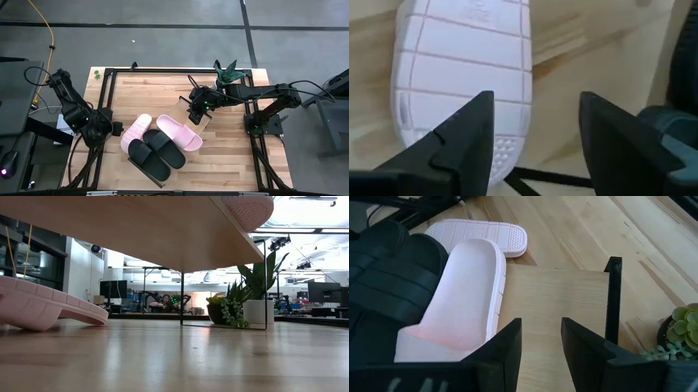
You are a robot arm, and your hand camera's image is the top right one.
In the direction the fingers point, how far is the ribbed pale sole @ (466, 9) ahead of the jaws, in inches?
5 in
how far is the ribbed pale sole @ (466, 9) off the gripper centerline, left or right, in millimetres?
Left: 44 mm
